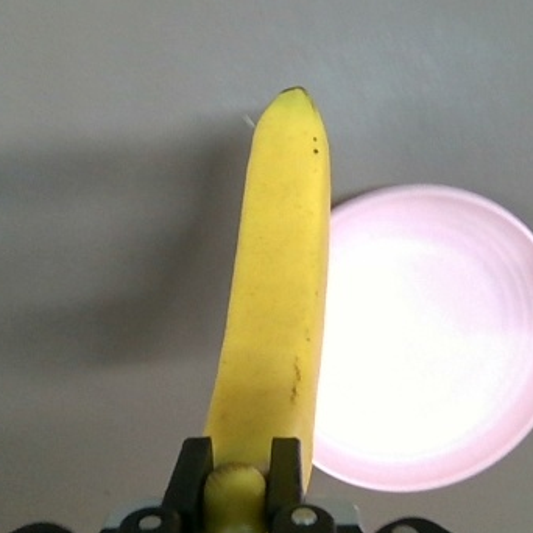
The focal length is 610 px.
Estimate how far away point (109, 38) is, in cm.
34.2
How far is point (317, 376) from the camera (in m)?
0.192
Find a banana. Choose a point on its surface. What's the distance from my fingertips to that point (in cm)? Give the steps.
Where the fingertips would meet: pixel (241, 471), depth ≈ 16.4 cm
Banana: pixel (271, 343), depth ≈ 18.5 cm
Forward = object depth - fingertip depth = 18.5 - 16.4 = 2.1 cm
Right of the fingertips ≈ 0.8 cm
Down from the fingertips ≈ -3.2 cm
Straight-line distance = sqrt(forward^2 + right^2 + down^2) = sqrt(2.1^2 + 0.8^2 + (-3.2)^2) = 3.9 cm
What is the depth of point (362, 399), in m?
0.387
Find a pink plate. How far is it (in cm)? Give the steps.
Position in the image: (444, 343)
Opposite edges: (433, 487), (456, 189)
Apparent span = sqrt((456 - 433)^2 + (487 - 189)^2) = 299 px
Real span ≈ 19.5 cm
Distance from the camera = focal length * real span / apparent span = 610 * 19.5 / 299 = 39.8 cm
